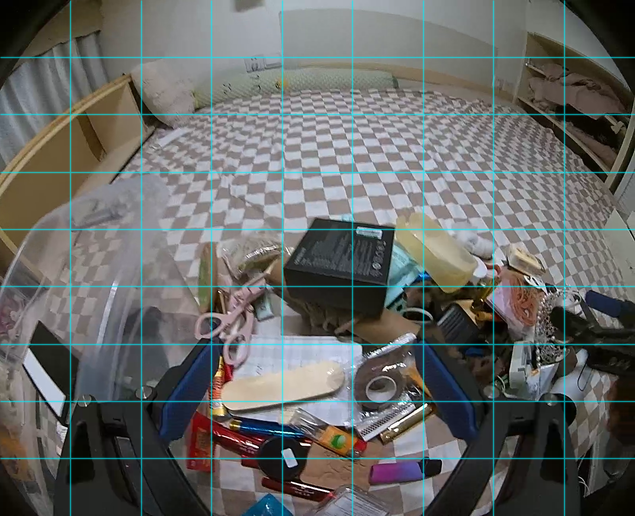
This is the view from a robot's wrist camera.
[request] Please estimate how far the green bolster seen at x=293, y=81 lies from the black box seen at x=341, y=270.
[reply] 95.7 centimetres
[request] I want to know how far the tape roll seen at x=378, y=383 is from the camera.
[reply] 19.9 centimetres
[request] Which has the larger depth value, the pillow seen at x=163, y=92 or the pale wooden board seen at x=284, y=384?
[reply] the pillow
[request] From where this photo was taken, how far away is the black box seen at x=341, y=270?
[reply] 21.8 centimetres
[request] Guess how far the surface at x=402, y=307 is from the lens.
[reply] 28.3 centimetres
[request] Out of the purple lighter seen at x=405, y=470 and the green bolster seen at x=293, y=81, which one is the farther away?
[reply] the green bolster
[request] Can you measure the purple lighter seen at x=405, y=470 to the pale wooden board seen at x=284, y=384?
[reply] 15.8 centimetres
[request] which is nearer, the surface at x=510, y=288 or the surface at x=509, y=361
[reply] the surface at x=509, y=361
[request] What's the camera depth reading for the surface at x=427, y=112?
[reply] 65.2 centimetres
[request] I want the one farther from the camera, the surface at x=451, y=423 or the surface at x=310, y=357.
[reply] the surface at x=310, y=357
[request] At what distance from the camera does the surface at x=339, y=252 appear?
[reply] 23.6 centimetres
